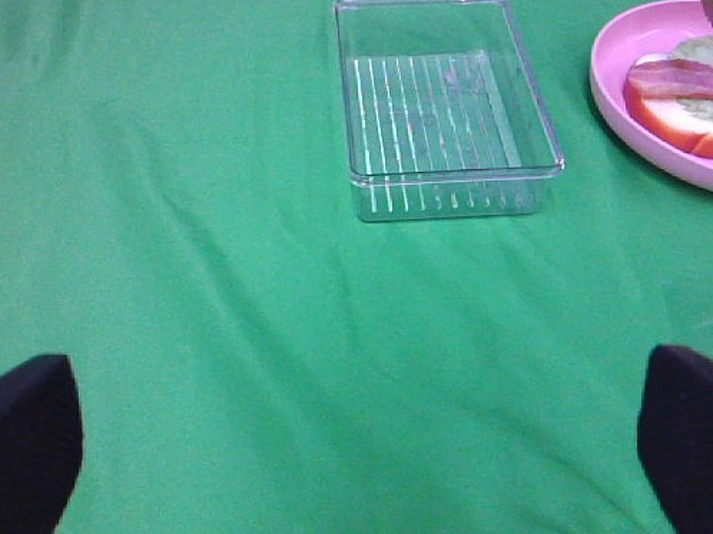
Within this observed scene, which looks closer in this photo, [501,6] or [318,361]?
[318,361]

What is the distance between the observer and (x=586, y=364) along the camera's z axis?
0.406m

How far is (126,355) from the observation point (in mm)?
403

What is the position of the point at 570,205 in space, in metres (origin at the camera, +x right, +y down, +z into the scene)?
(0.144, -0.042, 0.474)

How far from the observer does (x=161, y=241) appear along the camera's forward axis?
17.72 inches

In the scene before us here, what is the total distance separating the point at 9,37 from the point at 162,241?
26.0cm

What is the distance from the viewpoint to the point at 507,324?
1.376 ft

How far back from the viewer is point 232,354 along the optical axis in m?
0.405

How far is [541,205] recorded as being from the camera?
1.553 ft

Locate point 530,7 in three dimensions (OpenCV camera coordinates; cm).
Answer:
(15.3, -22.7, 60.6)

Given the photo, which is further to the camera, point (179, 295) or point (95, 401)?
point (179, 295)

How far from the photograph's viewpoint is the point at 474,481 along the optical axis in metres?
0.366

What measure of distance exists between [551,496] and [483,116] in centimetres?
27.7

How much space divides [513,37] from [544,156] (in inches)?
4.33

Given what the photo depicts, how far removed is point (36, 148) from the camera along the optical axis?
49.6 centimetres

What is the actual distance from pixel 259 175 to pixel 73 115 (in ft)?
0.499

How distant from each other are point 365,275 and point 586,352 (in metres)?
0.136

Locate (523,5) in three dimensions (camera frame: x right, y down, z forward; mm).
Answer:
(147, -231, 609)

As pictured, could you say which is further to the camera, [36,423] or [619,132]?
[619,132]

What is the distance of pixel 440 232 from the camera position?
45.9cm

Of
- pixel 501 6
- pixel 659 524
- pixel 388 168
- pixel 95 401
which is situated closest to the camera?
pixel 659 524

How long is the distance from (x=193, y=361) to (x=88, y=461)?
72 millimetres

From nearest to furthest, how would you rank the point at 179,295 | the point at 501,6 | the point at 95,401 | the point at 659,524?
the point at 659,524 → the point at 95,401 → the point at 179,295 → the point at 501,6
